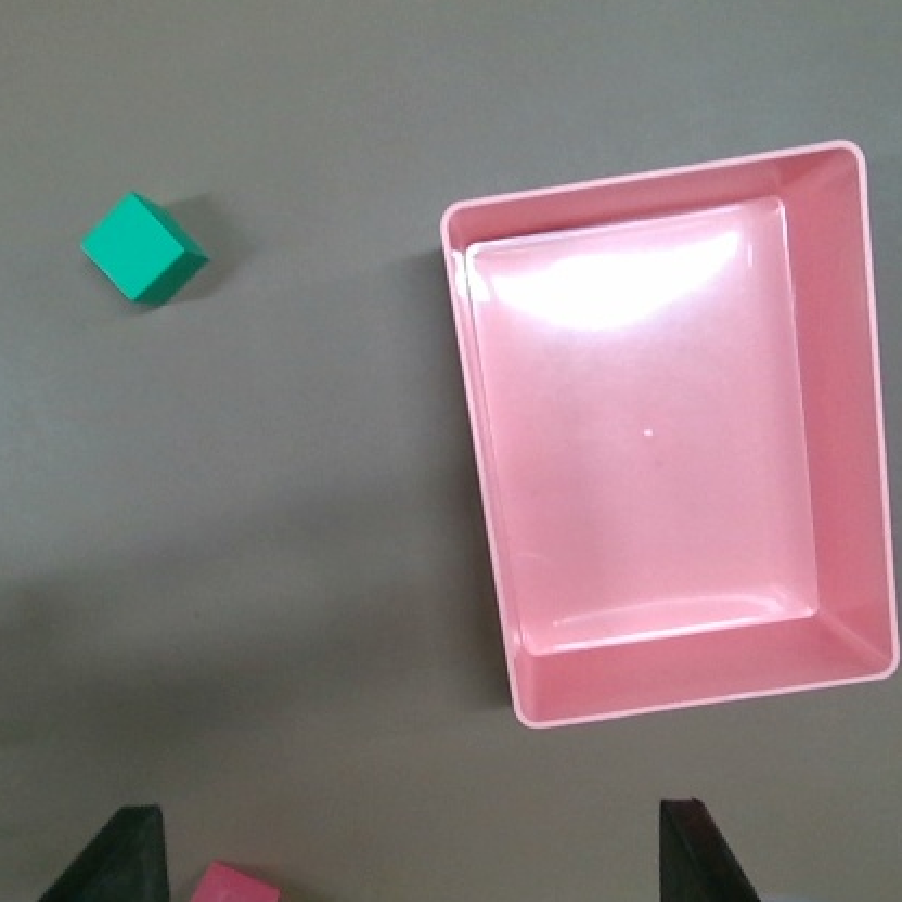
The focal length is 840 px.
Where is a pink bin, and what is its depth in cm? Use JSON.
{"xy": [668, 337], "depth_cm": 58.0}
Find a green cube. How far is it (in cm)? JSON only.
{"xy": [139, 246], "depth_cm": 52.9}
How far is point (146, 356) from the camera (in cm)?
59.0
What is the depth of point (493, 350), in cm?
58.4
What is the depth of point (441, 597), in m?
0.619
